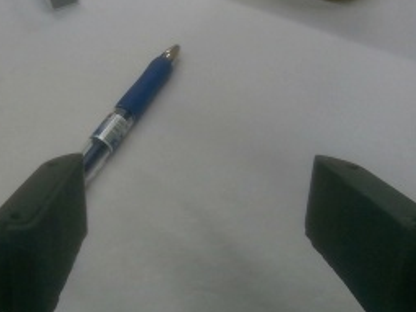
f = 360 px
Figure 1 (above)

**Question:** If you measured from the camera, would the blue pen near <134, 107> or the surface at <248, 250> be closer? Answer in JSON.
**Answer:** {"value": "surface at <248, 250>"}

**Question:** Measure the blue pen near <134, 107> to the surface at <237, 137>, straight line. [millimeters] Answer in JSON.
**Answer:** {"value_mm": 50}

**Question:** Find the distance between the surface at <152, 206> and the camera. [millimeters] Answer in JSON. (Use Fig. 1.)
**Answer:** {"value_mm": 144}

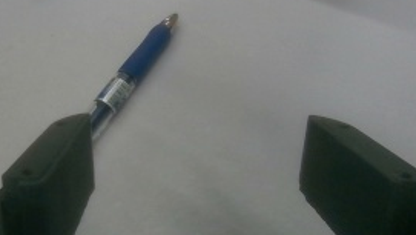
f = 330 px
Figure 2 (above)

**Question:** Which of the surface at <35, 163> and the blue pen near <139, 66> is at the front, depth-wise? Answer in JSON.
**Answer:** {"value": "surface at <35, 163>"}

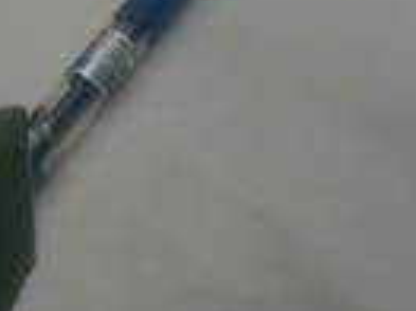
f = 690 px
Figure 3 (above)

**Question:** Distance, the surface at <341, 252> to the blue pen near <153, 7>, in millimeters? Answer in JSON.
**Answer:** {"value_mm": 75}

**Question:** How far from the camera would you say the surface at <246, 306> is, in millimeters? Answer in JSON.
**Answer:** {"value_mm": 139}

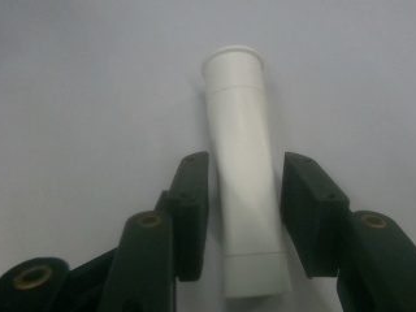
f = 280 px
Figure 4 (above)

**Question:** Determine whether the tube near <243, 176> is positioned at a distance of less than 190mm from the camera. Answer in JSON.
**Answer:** {"value": true}

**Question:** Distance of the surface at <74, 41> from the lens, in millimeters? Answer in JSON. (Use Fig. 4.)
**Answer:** {"value_mm": 151}

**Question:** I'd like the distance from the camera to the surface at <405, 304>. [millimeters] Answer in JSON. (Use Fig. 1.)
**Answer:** {"value_mm": 74}

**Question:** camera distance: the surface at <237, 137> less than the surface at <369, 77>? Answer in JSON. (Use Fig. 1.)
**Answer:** {"value": true}

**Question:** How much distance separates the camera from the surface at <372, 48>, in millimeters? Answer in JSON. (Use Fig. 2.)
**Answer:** {"value_mm": 196}

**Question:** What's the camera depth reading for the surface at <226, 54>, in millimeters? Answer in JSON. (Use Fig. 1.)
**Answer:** {"value_mm": 201}

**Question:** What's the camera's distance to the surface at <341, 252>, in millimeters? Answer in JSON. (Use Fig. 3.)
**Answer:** {"value_mm": 145}

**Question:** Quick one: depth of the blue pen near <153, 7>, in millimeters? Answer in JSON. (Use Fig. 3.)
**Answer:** {"value_mm": 171}

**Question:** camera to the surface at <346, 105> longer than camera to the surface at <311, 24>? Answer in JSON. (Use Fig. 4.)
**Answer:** {"value": false}

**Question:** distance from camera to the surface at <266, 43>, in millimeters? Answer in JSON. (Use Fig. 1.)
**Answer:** {"value_mm": 208}

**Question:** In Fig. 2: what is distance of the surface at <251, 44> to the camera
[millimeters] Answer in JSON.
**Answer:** {"value_mm": 192}

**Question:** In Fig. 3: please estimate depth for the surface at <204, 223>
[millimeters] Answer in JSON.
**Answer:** {"value_mm": 149}

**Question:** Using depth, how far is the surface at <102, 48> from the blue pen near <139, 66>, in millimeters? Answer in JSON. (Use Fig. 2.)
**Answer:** {"value_mm": 34}

